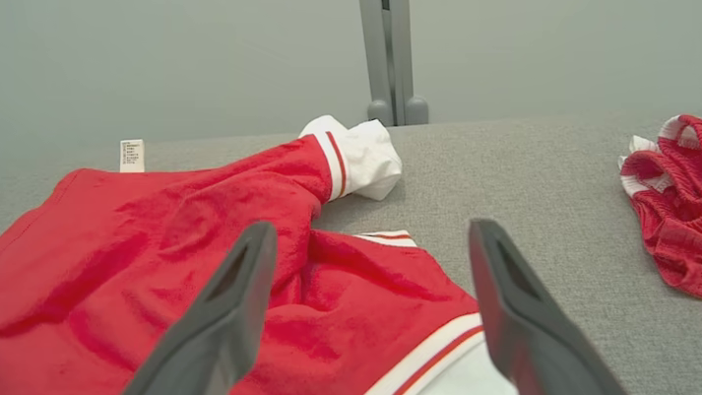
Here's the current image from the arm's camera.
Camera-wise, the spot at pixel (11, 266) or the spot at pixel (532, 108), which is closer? The spot at pixel (11, 266).
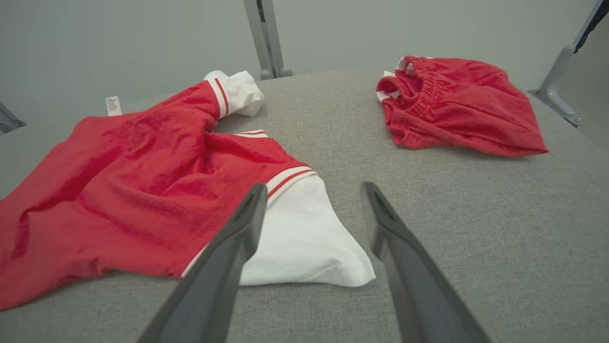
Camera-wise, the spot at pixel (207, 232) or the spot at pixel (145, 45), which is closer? The spot at pixel (207, 232).
